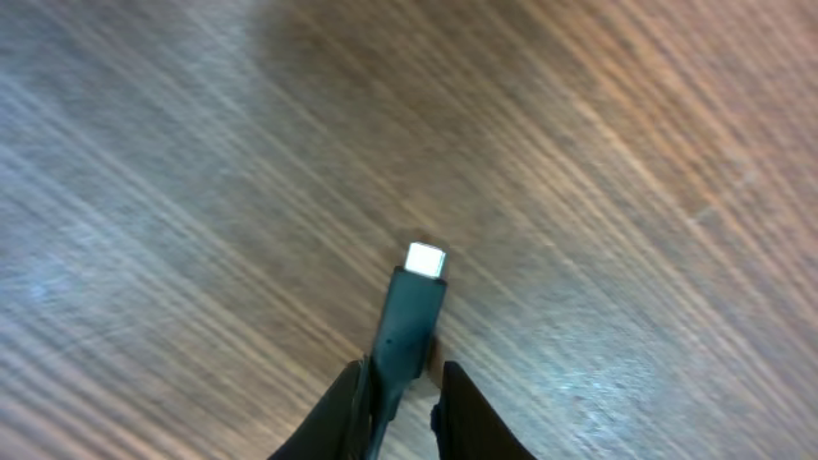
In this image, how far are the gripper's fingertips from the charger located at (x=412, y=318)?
About 14 millimetres from the charger located at (x=412, y=318).
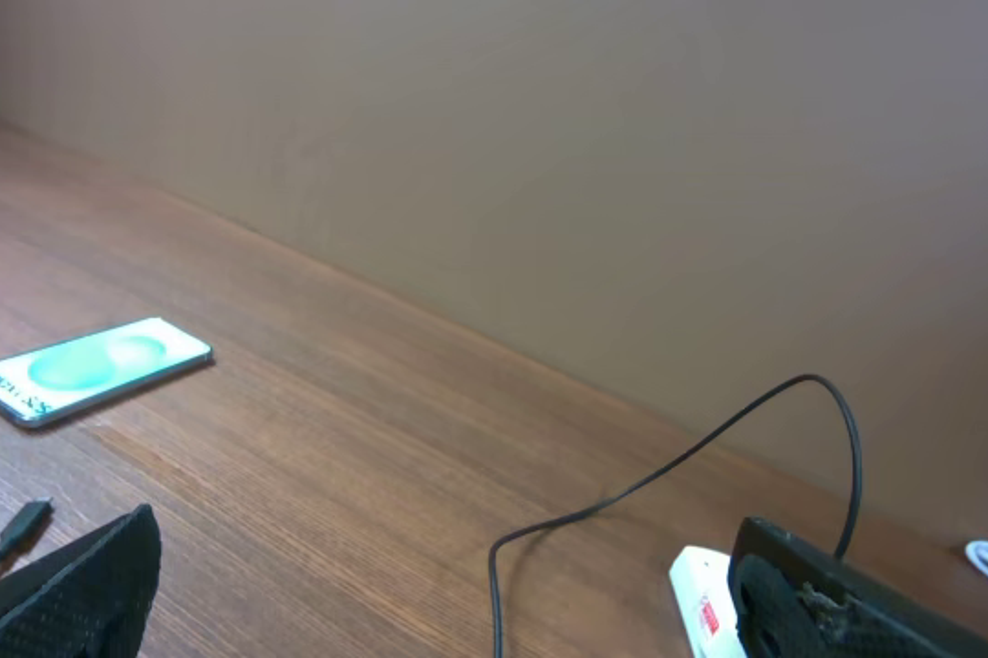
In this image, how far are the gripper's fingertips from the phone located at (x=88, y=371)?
About 383 millimetres from the phone located at (x=88, y=371).
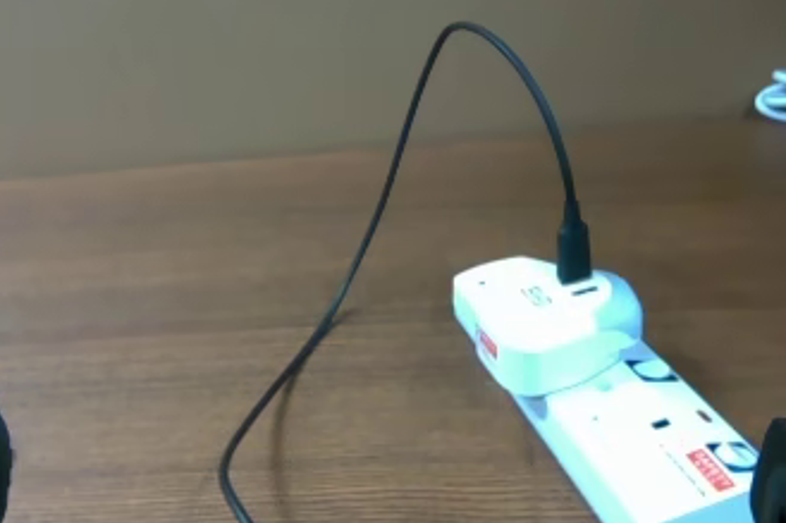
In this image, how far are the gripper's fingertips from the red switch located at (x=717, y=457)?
About 242 millimetres from the red switch located at (x=717, y=457).
